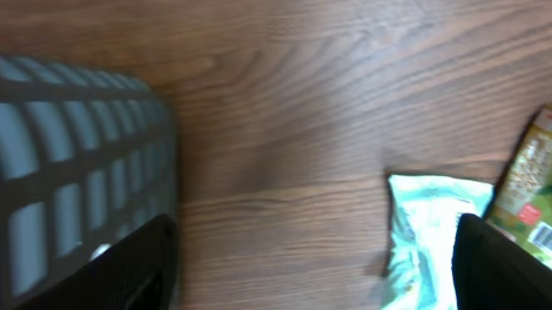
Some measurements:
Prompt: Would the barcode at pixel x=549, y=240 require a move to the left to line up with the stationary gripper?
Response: yes

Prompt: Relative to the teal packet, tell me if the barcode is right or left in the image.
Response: right

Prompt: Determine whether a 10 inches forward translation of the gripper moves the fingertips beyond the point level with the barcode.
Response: yes

